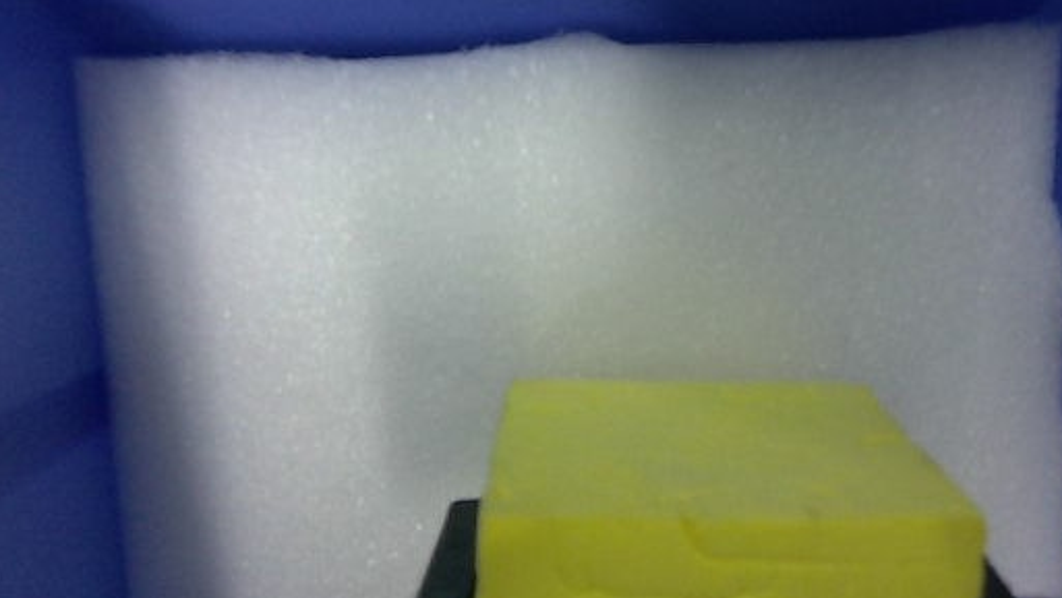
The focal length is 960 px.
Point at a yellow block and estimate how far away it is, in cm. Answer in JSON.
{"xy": [688, 539], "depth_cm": 11.4}
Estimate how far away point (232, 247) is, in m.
0.165
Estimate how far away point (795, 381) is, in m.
0.174
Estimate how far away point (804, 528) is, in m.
0.114
